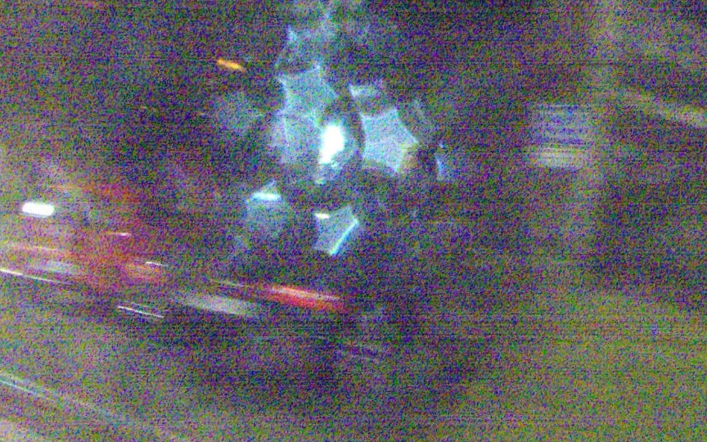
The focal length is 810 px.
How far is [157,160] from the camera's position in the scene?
18.4m

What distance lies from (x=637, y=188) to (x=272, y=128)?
6.80m

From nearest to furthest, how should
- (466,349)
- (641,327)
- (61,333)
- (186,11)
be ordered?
(641,327), (61,333), (466,349), (186,11)

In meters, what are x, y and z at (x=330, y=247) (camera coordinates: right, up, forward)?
(-0.15, -0.20, 6.28)

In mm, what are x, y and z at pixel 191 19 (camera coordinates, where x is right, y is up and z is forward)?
(-3309, 4072, 17763)

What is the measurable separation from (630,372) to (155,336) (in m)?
3.65

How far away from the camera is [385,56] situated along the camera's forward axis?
16.2 m

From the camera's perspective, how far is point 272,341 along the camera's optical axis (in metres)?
6.21

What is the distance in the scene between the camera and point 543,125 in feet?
28.4

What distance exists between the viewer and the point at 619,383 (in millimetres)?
4622

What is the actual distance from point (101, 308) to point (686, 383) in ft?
25.9

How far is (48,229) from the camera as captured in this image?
9706mm

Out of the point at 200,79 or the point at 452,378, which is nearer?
the point at 452,378

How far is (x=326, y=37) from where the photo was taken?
60.4ft

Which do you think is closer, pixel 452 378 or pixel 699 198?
pixel 452 378

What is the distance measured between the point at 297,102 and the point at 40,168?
34399mm

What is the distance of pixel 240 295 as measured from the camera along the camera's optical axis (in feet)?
20.6

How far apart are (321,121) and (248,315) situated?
11391 millimetres

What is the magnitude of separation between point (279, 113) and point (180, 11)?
536 cm

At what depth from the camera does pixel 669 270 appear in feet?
48.3

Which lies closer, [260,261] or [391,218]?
[260,261]

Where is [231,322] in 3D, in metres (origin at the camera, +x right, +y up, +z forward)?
(-0.90, -0.74, 6.33)

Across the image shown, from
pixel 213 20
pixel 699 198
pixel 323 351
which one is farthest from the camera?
pixel 213 20
